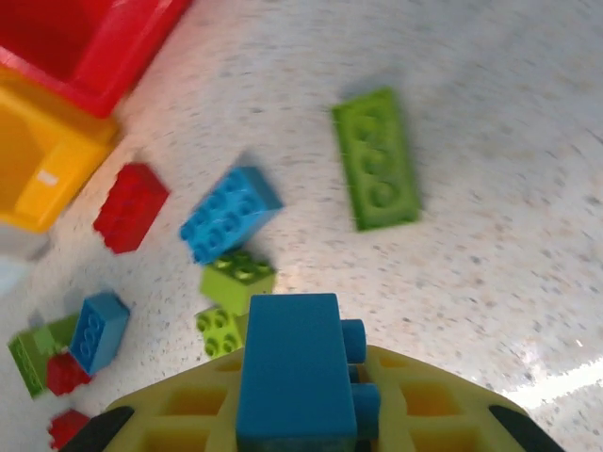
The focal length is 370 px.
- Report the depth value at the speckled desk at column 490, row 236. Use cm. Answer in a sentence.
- From where the picture was taken, the speckled desk at column 490, row 236 is about 16.6cm away.
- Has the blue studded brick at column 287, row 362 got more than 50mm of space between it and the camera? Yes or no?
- yes
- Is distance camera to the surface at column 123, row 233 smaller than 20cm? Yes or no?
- no
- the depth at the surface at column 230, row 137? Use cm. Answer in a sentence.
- From where the picture was taken, the surface at column 230, row 137 is about 22.7cm away.
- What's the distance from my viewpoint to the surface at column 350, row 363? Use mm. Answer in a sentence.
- From the lens, the surface at column 350, row 363 is about 82mm away.
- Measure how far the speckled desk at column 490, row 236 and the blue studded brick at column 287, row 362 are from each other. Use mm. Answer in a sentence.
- The estimated distance from the blue studded brick at column 287, row 362 to the speckled desk at column 490, row 236 is 134mm.
